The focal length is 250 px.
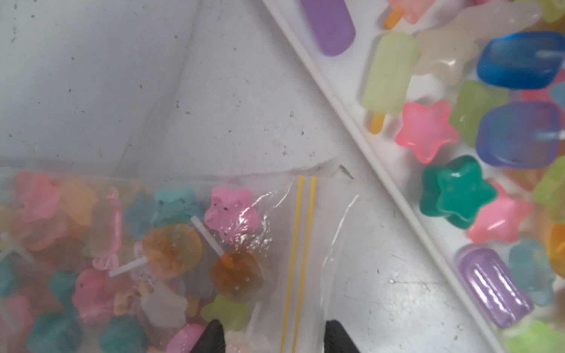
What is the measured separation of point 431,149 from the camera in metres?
0.10

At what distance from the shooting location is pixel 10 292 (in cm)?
12.2

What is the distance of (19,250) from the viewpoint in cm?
12.2

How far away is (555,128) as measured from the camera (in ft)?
0.27

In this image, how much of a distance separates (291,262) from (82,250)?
0.324 feet

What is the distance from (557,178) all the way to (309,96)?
8.7 centimetres

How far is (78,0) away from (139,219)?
0.11 meters

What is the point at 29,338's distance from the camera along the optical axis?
0.12 meters

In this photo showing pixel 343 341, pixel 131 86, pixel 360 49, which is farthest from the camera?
pixel 131 86

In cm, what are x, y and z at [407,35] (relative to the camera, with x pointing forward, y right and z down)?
(9.9, 4.7, -4.9)

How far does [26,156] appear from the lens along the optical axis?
140mm

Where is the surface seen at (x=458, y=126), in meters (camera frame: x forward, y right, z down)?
(0.093, 0.063, -0.017)

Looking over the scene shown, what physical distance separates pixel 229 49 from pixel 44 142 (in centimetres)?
11.4

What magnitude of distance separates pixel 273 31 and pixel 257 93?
2.5 cm

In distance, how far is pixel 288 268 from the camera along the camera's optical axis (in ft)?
0.37

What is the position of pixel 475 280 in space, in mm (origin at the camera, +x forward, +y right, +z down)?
(95, 73, 37)

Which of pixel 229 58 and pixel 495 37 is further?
pixel 229 58

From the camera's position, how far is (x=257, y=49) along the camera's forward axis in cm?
11.4

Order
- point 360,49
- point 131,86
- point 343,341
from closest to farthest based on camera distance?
point 343,341
point 360,49
point 131,86

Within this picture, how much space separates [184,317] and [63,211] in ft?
0.26

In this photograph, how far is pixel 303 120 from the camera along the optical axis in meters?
0.11

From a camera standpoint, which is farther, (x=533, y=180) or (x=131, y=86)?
(x=131, y=86)
